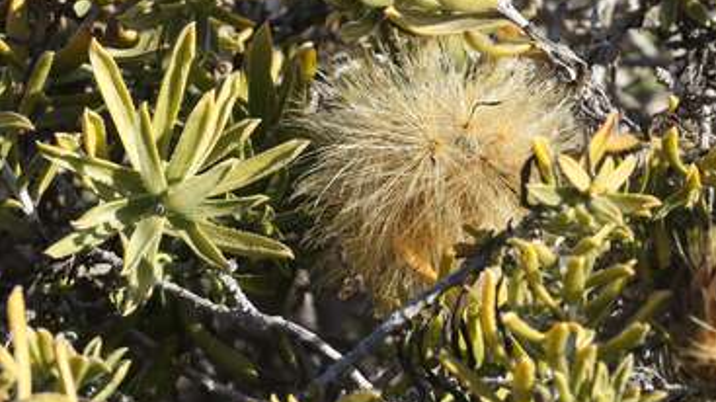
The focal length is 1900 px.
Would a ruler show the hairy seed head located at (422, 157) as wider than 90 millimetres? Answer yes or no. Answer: No
